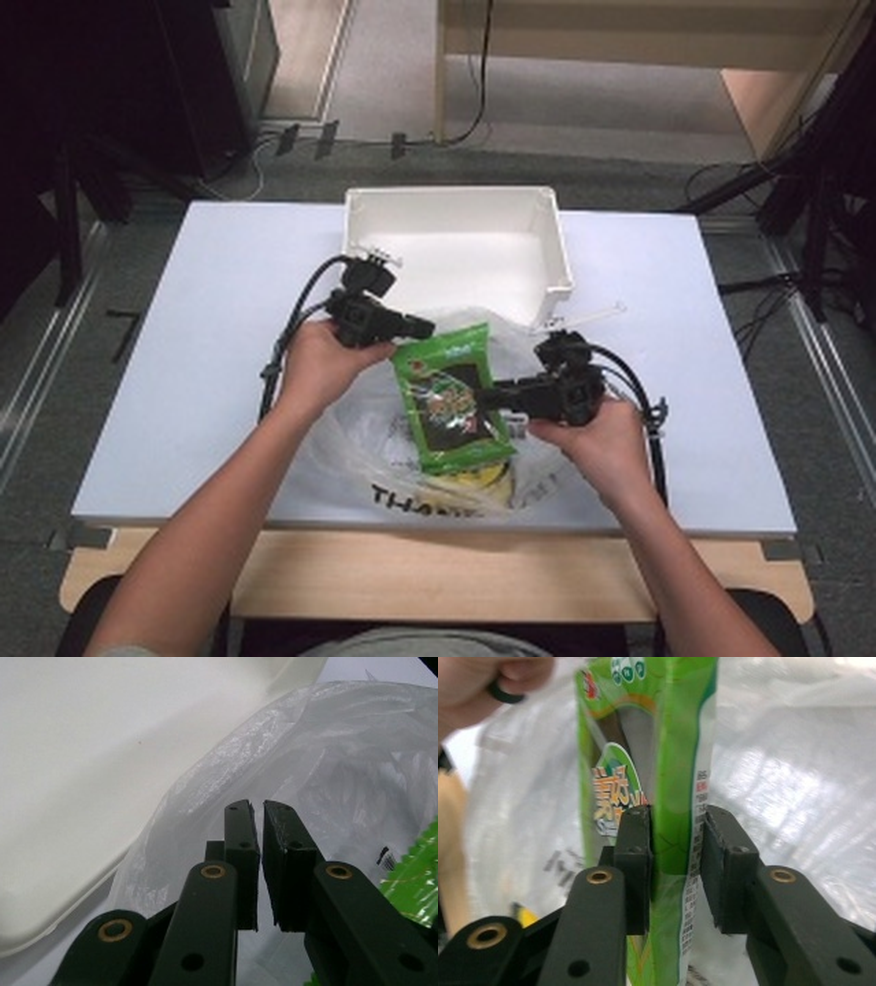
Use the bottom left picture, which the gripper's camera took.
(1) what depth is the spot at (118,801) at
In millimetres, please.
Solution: 160
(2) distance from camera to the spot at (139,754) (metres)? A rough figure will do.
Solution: 0.17
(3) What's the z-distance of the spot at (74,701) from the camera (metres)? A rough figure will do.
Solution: 0.17
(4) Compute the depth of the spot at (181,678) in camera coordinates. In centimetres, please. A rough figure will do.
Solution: 21
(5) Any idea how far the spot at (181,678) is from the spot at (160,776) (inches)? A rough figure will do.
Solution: 3
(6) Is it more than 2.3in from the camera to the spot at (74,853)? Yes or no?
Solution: yes
